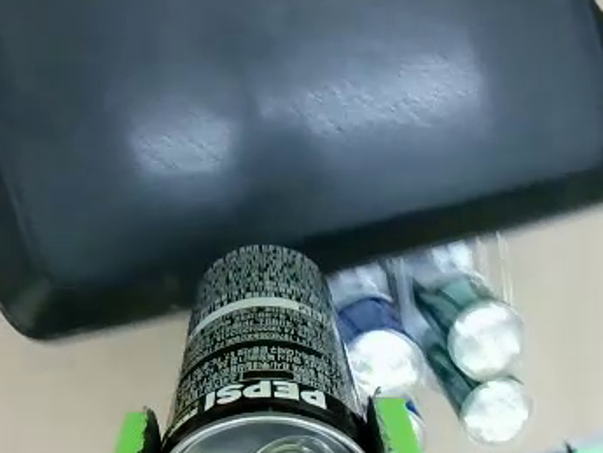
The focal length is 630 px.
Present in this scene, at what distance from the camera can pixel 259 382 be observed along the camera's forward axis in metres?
0.139

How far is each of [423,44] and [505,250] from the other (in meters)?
0.265

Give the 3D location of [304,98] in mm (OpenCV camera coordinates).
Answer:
(3, -68, 335)

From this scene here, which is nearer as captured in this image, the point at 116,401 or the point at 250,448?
the point at 250,448

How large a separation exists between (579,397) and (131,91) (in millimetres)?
504

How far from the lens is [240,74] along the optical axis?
33.2 cm

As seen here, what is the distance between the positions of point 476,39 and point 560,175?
0.092 m

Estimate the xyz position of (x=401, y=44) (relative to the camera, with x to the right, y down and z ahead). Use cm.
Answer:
(5.5, -9.8, 33.2)

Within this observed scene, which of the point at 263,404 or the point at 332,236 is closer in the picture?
the point at 263,404

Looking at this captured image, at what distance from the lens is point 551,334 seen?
0.559 m

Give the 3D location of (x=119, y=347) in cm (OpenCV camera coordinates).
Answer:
(-15.8, 10.5, 53.1)

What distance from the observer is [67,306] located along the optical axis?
1.138 feet

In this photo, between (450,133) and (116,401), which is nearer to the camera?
(450,133)

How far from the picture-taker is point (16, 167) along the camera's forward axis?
33.6 centimetres

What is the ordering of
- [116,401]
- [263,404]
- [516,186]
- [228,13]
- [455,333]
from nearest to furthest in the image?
[263,404]
[228,13]
[516,186]
[455,333]
[116,401]

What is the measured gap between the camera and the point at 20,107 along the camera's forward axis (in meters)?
0.329

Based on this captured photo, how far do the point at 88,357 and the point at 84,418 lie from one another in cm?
6.4

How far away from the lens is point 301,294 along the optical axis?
19.6cm

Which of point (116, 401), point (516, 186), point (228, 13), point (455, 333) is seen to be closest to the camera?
point (228, 13)

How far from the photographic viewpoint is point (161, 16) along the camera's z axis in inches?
12.76

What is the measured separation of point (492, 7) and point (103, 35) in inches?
8.43

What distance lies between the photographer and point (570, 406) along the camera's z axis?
57.6 centimetres

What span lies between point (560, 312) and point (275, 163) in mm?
352
